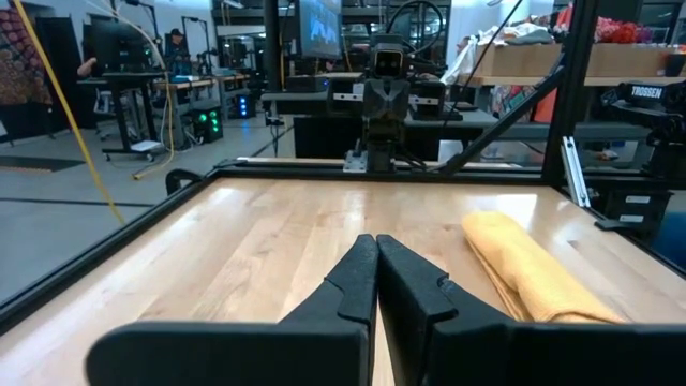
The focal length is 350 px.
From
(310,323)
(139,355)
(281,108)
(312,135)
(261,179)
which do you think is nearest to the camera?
(139,355)

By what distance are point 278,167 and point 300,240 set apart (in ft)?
1.156

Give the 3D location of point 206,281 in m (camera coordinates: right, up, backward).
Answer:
(-0.167, -0.101, -0.413)

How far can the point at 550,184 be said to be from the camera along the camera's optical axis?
714 mm

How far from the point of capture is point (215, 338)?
0.035 m

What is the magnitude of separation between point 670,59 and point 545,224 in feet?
5.450

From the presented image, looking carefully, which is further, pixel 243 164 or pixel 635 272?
pixel 243 164

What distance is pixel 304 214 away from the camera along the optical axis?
59.3 centimetres

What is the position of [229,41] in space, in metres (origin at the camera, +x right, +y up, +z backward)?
(-1.684, 2.257, -5.009)

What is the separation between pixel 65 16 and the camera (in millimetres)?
4334

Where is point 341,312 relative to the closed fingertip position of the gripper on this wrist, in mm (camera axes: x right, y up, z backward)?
(-11, -1, 48)

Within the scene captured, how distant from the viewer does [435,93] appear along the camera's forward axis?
56.6cm

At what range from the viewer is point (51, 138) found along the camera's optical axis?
488.6cm

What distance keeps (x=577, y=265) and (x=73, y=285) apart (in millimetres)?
619

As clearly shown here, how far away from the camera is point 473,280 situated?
412 mm

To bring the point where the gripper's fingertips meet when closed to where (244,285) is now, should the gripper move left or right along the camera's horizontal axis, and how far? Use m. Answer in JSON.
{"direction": "left", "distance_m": 0.128}

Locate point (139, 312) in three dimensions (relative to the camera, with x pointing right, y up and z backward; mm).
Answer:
(-216, -121, -361)

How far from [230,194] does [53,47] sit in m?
5.381

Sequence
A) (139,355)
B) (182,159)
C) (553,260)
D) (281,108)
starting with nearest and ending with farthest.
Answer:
(139,355) < (553,260) < (281,108) < (182,159)

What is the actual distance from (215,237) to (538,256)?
0.427 m

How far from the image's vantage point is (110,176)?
3.365 m

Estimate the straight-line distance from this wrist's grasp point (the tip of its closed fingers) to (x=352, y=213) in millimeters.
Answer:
488

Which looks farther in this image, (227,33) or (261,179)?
(227,33)

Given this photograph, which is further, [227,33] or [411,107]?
[227,33]

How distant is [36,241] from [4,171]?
210.1cm

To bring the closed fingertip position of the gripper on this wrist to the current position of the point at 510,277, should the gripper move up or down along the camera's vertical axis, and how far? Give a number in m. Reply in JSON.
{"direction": "down", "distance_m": 0.064}

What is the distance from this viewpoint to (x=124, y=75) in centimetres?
362.3
